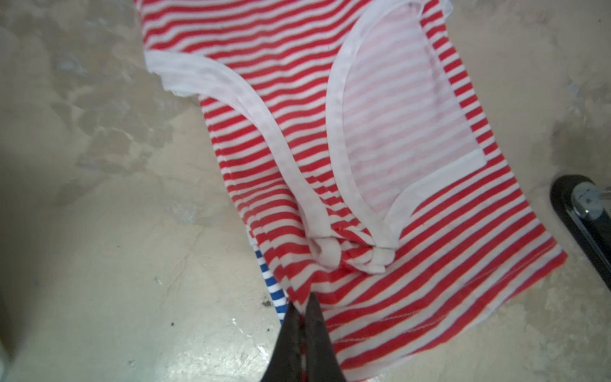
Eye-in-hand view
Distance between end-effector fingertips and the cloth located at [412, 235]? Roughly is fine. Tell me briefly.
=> From the fingertips, the distance to the cloth located at [412, 235] comes to 10cm.
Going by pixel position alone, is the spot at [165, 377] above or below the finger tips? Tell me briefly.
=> The spot at [165, 377] appears below the finger tips in the image.
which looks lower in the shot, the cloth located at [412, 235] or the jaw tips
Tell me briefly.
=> In the shot, the jaw tips appear lower than the cloth located at [412, 235].
